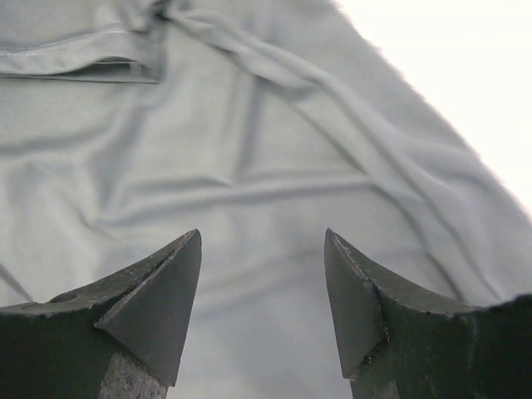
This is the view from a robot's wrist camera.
**Question:** Give the lateral move that would center the gripper on the grey cloth located at (x=276, y=133). Use a full sentence.
**Answer:** Compared with the fingertips, the grey cloth located at (x=276, y=133) sits off to the side by 0.3 inches to the right.

**Question:** How far forward is the grey cloth located at (x=276, y=133), measured from the fingertips along where the gripper points? Use a full sentence.
**Answer:** The along-axis distance from the fingertips to the grey cloth located at (x=276, y=133) works out to 4.3 inches.

